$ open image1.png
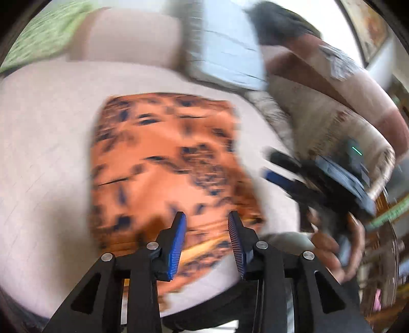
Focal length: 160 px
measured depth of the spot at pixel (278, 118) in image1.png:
23.0 inches
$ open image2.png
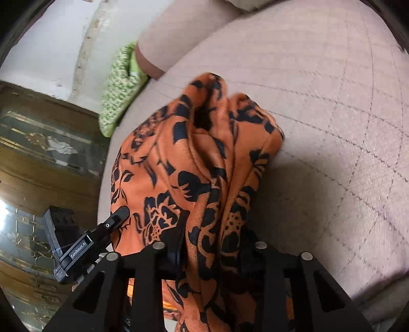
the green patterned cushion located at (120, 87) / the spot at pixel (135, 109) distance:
5.6 inches
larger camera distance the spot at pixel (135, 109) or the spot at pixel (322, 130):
the spot at pixel (135, 109)
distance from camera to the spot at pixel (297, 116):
5.4 inches
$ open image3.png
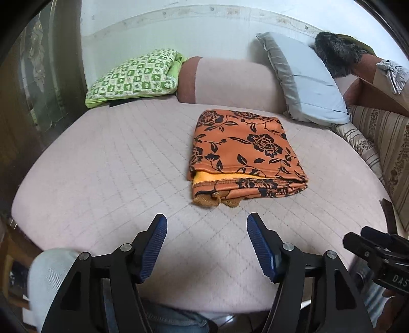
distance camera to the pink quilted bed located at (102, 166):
13.2 inches
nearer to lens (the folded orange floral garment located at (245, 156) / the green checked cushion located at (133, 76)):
the folded orange floral garment
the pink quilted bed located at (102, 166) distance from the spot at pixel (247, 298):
16.0 inches
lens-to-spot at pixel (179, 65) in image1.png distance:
19.1 inches
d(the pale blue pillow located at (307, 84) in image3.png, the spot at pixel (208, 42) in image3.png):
25.2 inches
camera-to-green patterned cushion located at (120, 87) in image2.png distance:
22.7 inches
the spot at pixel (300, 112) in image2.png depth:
5.4 inches
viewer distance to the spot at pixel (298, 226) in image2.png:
4.5 inches
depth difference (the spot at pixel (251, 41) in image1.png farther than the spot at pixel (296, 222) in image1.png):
3.1 inches
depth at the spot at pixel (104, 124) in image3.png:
20.3 inches
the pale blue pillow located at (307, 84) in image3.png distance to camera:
18.9 inches
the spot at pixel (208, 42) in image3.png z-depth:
28.4 inches
